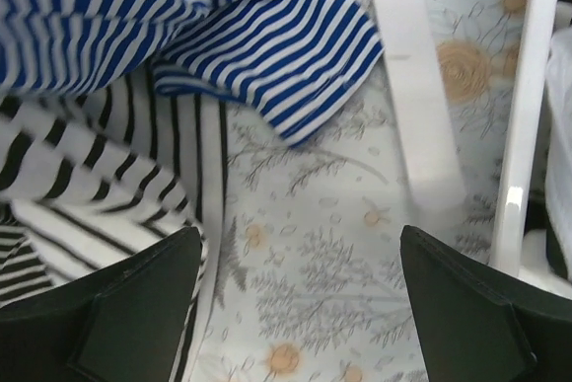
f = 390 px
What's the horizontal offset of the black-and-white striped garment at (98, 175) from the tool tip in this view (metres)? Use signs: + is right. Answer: -0.086
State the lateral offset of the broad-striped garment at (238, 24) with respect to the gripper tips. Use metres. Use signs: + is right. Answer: -0.040
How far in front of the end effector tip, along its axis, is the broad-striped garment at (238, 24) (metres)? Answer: 0.153
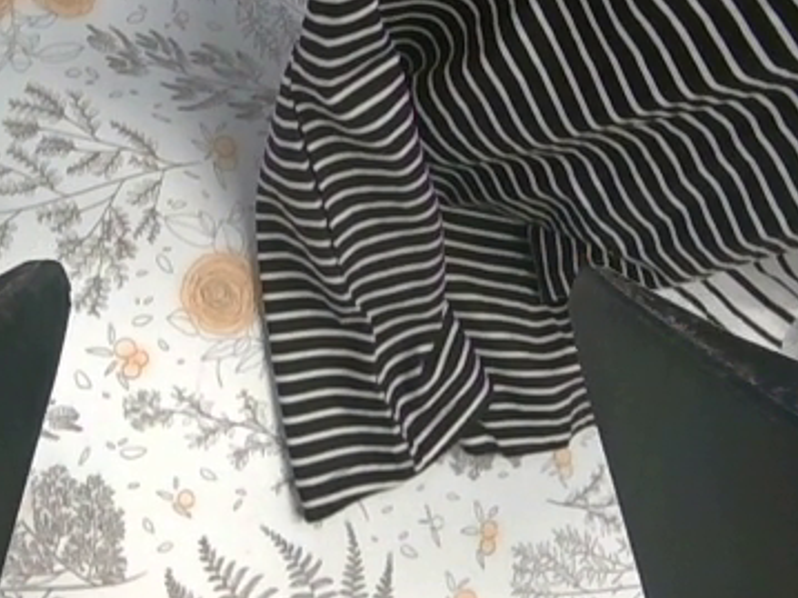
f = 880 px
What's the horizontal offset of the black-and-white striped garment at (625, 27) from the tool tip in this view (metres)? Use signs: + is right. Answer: 0.108
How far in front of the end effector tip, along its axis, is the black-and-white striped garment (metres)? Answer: 0.159
